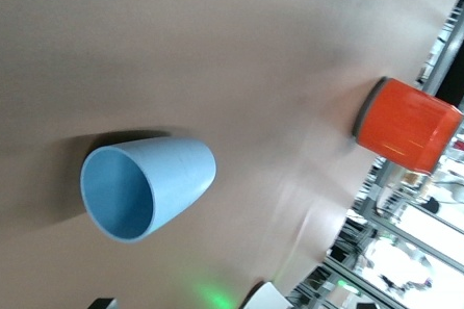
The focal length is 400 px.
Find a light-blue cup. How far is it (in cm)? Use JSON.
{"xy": [162, 180], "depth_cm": 31.1}
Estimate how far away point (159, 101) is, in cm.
36.3
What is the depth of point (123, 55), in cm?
30.3
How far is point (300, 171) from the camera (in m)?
0.802
